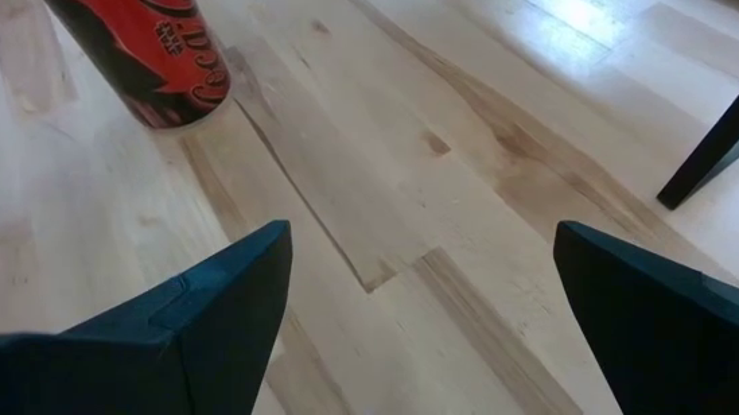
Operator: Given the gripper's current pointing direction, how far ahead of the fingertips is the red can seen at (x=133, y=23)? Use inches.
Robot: about 5.2 in
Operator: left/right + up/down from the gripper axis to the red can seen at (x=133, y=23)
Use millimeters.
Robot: left: 140 mm, up: 48 mm
